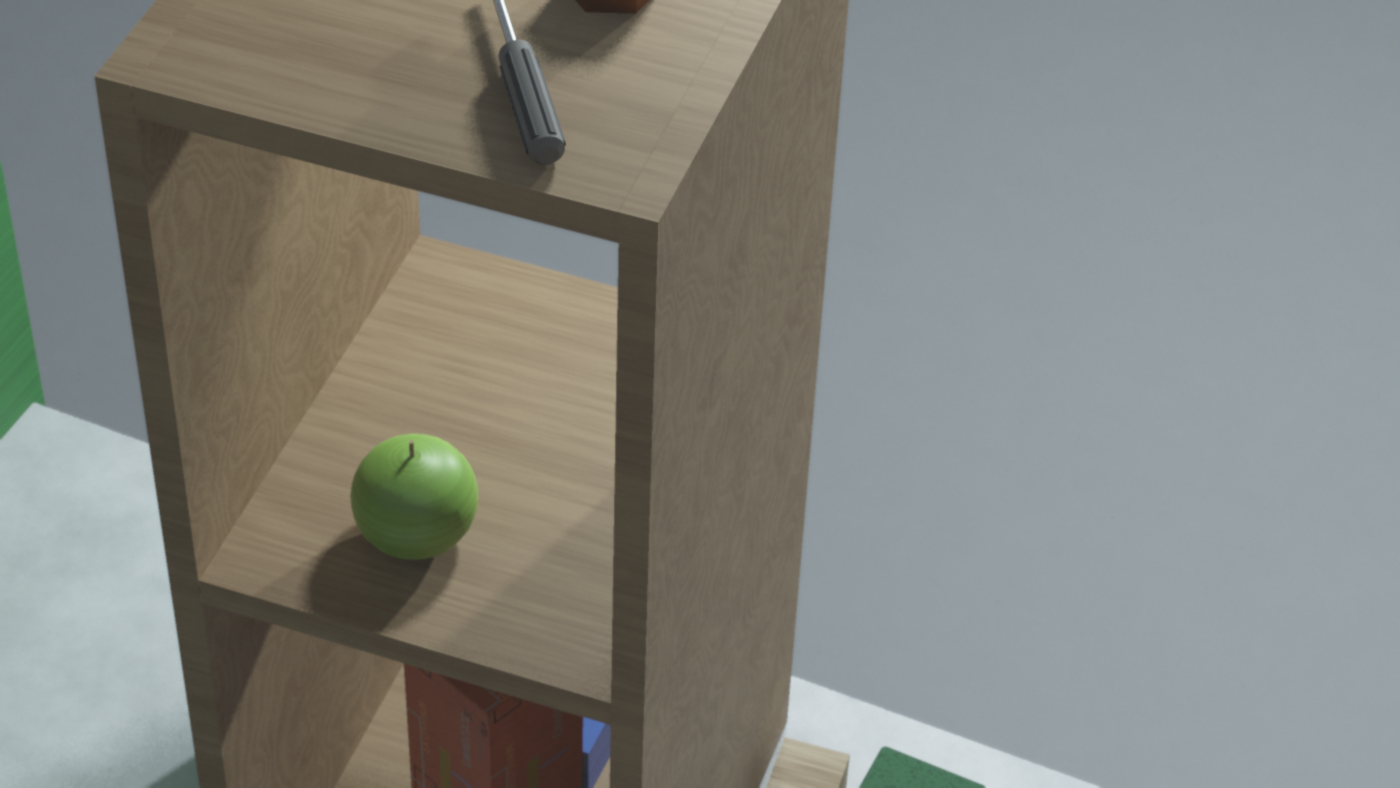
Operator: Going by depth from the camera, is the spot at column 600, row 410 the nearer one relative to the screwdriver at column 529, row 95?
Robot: no
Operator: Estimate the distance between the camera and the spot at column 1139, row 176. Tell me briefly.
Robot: Around 3.50 metres.
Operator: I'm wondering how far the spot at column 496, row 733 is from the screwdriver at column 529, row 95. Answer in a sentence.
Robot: My estimate is 0.45 metres.
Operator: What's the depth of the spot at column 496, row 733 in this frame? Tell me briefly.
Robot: 1.53 metres.
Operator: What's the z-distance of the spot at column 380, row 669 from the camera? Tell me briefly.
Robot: Maybe 1.77 metres.
